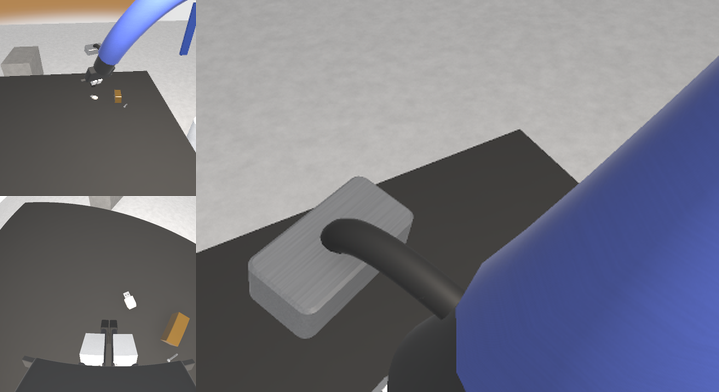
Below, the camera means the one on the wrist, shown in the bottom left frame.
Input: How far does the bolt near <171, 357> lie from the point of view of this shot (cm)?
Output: About 20.3 centimeters from the camera.
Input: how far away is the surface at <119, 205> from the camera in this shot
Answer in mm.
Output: I'd say 1426 millimeters.
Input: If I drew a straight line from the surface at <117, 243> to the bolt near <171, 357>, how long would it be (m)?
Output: It's about 0.293 meters.
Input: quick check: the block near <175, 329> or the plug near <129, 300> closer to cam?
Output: The block sits closer.
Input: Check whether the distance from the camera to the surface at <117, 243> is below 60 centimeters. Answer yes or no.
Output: Yes.
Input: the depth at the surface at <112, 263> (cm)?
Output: The camera is 28.3 centimeters from the surface at <112, 263>.
